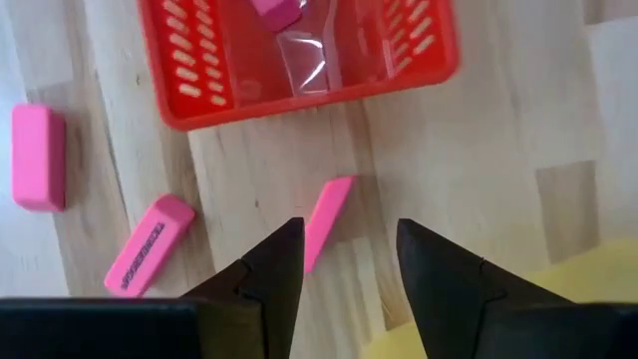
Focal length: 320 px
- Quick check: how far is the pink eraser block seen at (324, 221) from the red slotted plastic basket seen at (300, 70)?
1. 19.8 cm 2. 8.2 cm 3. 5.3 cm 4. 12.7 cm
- 2
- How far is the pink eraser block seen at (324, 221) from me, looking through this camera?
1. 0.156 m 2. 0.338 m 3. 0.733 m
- 1
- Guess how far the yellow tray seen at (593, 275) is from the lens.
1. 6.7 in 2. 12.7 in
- 1
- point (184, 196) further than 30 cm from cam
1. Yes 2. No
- 2
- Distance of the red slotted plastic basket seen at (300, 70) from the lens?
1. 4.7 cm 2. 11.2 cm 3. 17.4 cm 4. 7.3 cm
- 3
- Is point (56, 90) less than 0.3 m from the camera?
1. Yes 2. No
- 1
